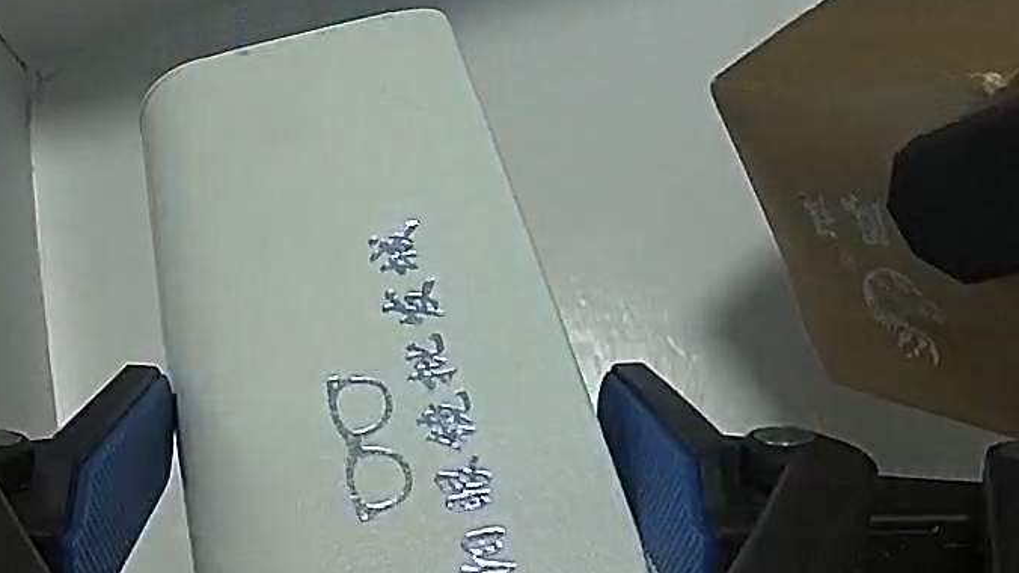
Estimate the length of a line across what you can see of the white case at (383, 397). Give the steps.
Real size ≈ 5.2 cm
Opposite edges: (181, 447), (572, 351)
Size in pixels = √((572 − 181)² + (447 − 351)²) = 403 px
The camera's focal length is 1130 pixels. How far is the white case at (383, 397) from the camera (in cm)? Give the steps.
Distance = focal length × real size ÷ size in pixels = 1130 × 5.2 ÷ 403 = 14.6 cm
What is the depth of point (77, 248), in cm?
23.7
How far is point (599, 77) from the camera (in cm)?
24.6
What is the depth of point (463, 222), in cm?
15.3
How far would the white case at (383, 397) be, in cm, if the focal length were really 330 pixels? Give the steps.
Distance = focal length × real size ÷ size in pixels = 330 × 5.2 ÷ 403 = 4.3 cm
